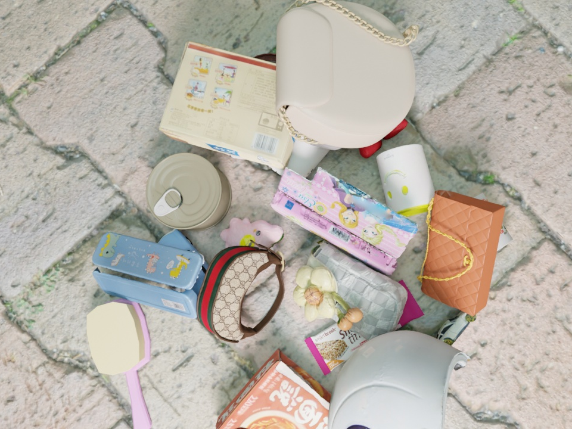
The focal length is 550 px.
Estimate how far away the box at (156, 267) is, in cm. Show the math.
Opposite edges: (93, 273), (204, 273)
Real size: about 18.4 cm
Apparent size = 204 - 93 = 111 px
Distance from the camera = focal length * real size / apparent size = 550 * 18.4 / 111 = 91.2 cm
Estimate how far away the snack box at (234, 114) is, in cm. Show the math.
Opposite edges: (166, 105), (293, 144)
Real size: about 21.3 cm
Apparent size = sqrt((293 - 166)^2 + (144 - 105)^2) = 133 px
Distance from the camera = focal length * real size / apparent size = 550 * 21.3 / 133 = 88.1 cm
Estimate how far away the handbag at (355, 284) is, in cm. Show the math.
Opposite edges: (304, 265), (400, 318)
Real size: about 17.2 cm
Apparent size = sqrt((400 - 304)^2 + (318 - 265)^2) = 110 px
Distance from the camera = focal length * real size / apparent size = 550 * 17.2 / 110 = 86.0 cm
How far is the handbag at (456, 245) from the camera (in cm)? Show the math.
Opposite edges: (468, 196), (447, 305)
Real size: about 17.3 cm
Apparent size = sqrt((468 - 447)^2 + (305 - 196)^2) = 111 px
Distance from the camera = focal length * real size / apparent size = 550 * 17.3 / 111 = 85.7 cm
